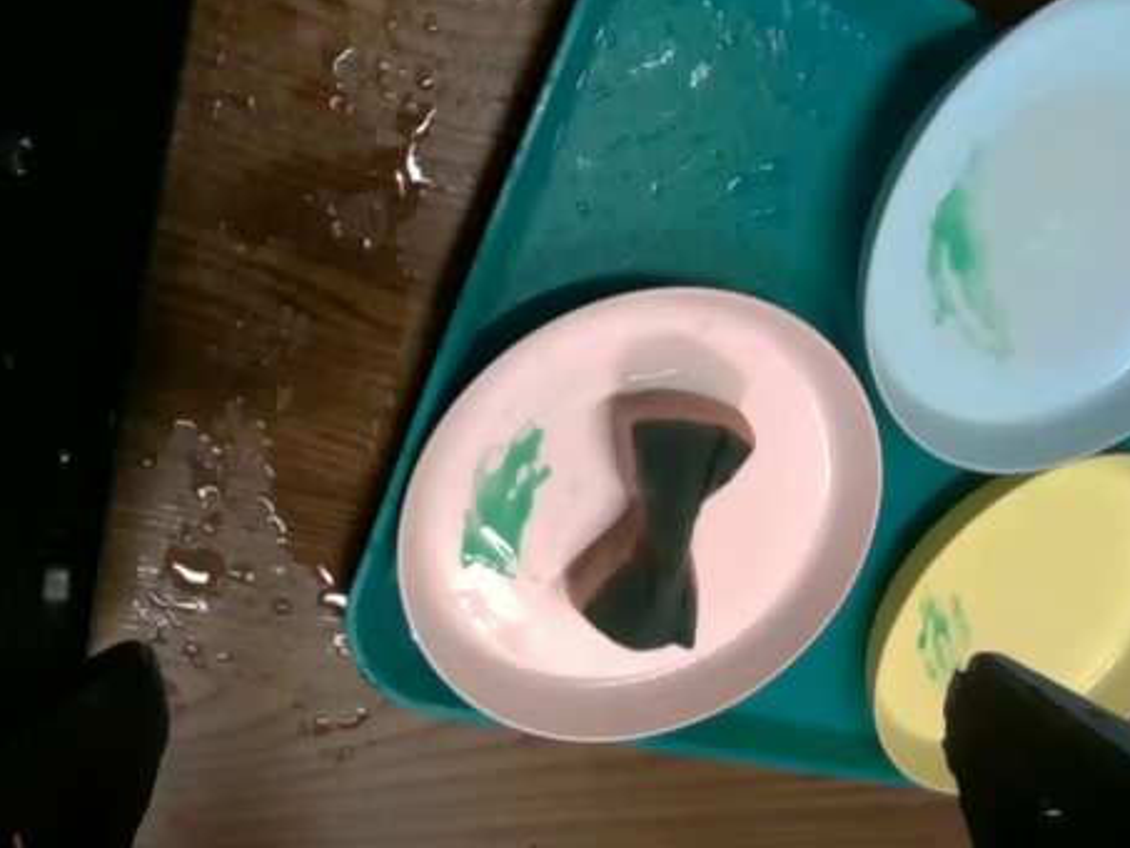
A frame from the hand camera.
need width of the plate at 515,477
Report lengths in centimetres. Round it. Best guess: 18cm.
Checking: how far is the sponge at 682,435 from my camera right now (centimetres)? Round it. Estimated at 27cm.
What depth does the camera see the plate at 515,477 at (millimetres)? Approximately 294mm.
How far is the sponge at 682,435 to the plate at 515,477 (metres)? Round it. Somewhere around 0.06m.
